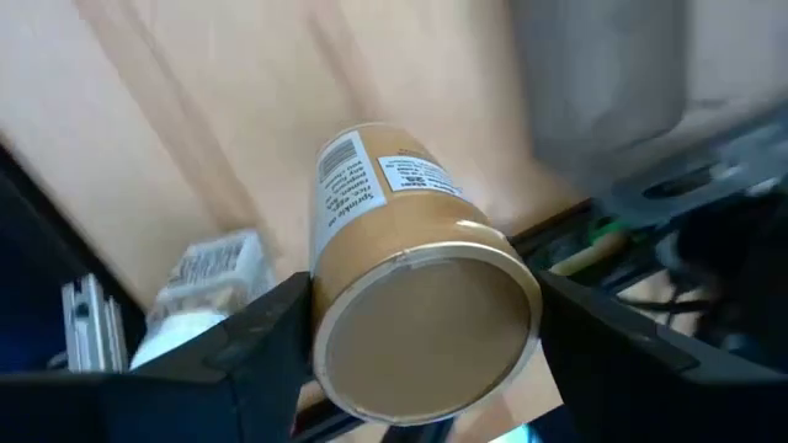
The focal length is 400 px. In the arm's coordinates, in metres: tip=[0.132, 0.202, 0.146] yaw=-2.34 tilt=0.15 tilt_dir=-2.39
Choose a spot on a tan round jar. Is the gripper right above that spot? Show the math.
Tan round jar: pixel (427, 302)
Going straight down, the gripper lands at: (431, 292)
Gap right in the image: about -0.005 m
Gap up in the image: about 0.008 m, after correcting for the viewing angle (in raw pixels, the point is below the landing spot)
Image right, in the arm's axes = (cos(yaw), sin(yaw)) = (cos(-2.34), sin(-2.34)) = (-0.696, -0.718)
Image up, in the arm's axes = (-sin(yaw), cos(yaw)) = (0.718, -0.696)
Move = gap right * image right + gap up * image up = -0.005 * (-0.696, -0.718) + 0.008 * (0.718, -0.696) = (0.009, -0.002) m
Target = tip + move = (0.132, 0.202) + (0.009, -0.002) = (0.141, 0.200) m
Length of the move = sqrt(0.009^2 + (-0.002)^2) = 0.009 m
Lined up (within 0.02 m)? 0.009 < 0.02, so yes
